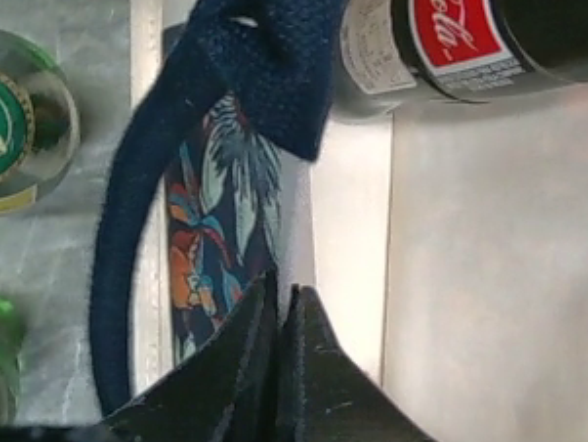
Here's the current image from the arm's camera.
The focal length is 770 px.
* **camera range to the surface at <297, 190> (millimetres):** 135
* **the surface at <215, 0> observed depth (millimetres):** 147
* **the surface at <379, 139> minus the surface at <499, 4> depth (millimetres):** 157
* **3D distance between the surface at <297, 190> and the surface at <499, 4> (millimetres):** 130
* **larger camera distance the surface at <526, 227> or the surface at <262, 120>:** surface at <526, 227>
* **the surface at <321, 44> distance from lens (millimetres):** 129
